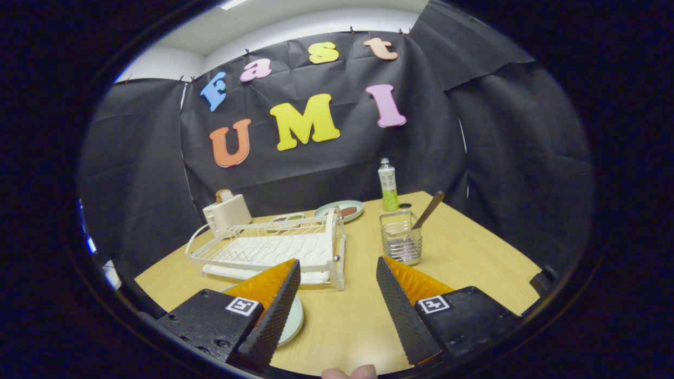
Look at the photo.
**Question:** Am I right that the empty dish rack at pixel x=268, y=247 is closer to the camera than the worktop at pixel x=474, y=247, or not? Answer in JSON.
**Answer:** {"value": false}

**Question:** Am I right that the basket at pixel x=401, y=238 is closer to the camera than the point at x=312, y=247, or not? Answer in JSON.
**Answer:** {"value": true}

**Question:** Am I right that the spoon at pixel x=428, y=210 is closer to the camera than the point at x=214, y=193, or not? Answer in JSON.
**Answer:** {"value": true}

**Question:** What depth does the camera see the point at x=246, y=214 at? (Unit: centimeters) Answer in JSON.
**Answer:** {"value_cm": 75.0}

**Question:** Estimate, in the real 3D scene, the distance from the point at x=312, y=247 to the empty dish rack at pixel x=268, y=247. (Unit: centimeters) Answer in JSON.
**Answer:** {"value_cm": 14.5}

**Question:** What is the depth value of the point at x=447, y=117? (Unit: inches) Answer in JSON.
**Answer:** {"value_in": 31.2}

